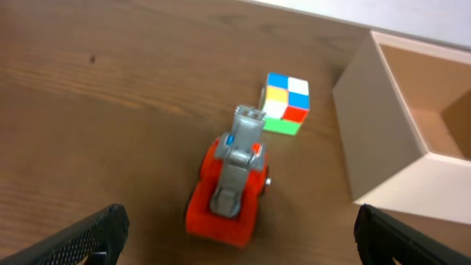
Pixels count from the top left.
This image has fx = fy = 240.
Measuring sideways from the box at (x=401, y=99), which edge of the frame, left or right, could a ruler reach only in the longest distance?
Answer:
left
If the image were mistakenly rotated 180 degrees, which side of centre would the box at (x=401, y=99) land on, left or right?
Answer:
left
